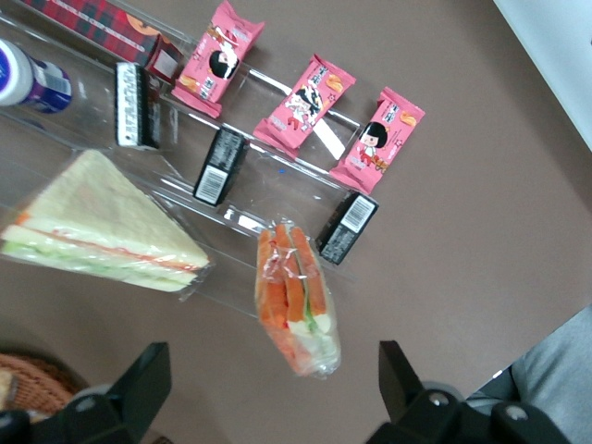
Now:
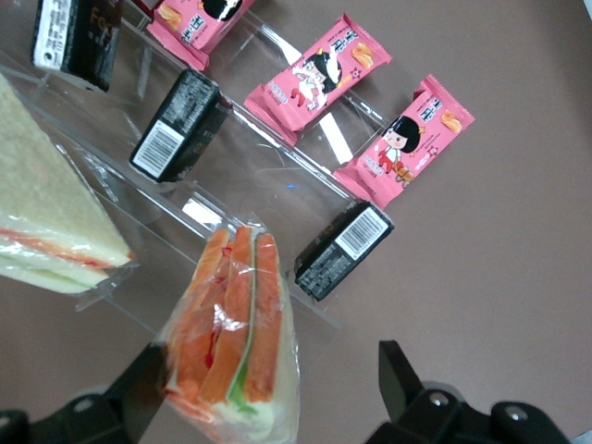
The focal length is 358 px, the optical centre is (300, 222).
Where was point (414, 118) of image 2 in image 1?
[381, 122]
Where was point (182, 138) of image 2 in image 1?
[226, 174]
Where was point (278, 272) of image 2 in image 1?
[310, 249]
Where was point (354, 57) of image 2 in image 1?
[328, 86]
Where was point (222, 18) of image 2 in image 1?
[227, 77]
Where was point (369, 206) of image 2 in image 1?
[359, 195]
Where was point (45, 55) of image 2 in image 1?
[126, 137]
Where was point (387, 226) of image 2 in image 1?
[374, 206]
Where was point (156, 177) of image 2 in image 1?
[213, 203]
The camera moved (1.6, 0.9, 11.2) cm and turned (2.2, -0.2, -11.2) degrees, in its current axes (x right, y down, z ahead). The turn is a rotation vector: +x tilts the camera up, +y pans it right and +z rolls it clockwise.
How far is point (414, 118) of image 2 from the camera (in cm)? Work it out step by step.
Same point in image 1: (381, 122)
Lens distortion: small
Corrected for the turn = (381, 122) rotated by (-2.2, 0.2, 11.2) degrees = (398, 154)
Disparity in y = 154 - 118 = 36 px
Pixels from centre = 154 - 222 = -68 px
Depth = (focal length * move down - pixels from centre * move ahead) / disparity = (358 * 0.9 - (-68) * 11.2) / 36 = (322.2 - (-761.6)) / 36 = 1083.8 / 36 = 30.1 cm
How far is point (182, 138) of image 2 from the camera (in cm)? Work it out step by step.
Same point in image 1: (226, 174)
Lens distortion: small
Corrected for the turn = (226, 174) rotated by (-2.2, 0.2, 11.2) degrees = (237, 175)
Disparity in x = 237 - 182 = 55 px
Pixels from centre = 237 - 300 = -63 px
Depth = (focal length * move right - pixels from centre * move ahead) / disparity = (358 * 1.6 - (-63) * 11.2) / 55 = (572.8 - (-705.6)) / 55 = 1278.4 / 55 = 23.2 cm
